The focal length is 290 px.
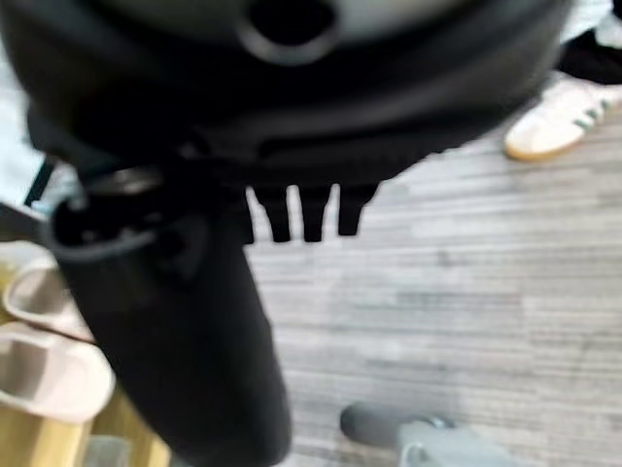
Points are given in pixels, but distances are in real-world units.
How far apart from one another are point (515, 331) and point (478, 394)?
12.2cm

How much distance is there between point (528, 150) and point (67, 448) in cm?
90.8

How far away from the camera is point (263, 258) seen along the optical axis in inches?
28.56

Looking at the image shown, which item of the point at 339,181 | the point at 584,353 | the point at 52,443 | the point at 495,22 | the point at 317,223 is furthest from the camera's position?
the point at 584,353

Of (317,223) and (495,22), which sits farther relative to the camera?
(317,223)

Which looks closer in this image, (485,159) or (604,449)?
(604,449)

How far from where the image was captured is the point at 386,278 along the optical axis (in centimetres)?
60.1

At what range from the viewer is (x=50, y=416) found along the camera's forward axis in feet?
1.236

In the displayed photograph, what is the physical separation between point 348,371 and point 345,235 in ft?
1.620

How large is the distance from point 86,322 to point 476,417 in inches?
22.55

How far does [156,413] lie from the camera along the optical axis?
80 millimetres

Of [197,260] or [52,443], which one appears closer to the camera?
[197,260]

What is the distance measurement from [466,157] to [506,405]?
479 mm

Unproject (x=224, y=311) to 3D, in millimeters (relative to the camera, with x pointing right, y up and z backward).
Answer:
(-22, -18, -77)

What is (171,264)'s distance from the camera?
66 mm

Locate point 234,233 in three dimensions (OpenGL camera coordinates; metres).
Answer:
(-0.019, 0.003, -0.077)

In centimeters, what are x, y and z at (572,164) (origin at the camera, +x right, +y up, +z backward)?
(50.7, 14.9, -55.9)

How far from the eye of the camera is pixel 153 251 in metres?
0.064

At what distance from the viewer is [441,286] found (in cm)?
56.0

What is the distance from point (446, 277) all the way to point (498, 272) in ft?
0.284

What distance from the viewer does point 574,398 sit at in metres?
0.431

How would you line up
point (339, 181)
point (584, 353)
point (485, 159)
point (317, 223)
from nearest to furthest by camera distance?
point (339, 181) < point (317, 223) < point (584, 353) < point (485, 159)

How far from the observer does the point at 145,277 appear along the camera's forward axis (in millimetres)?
64
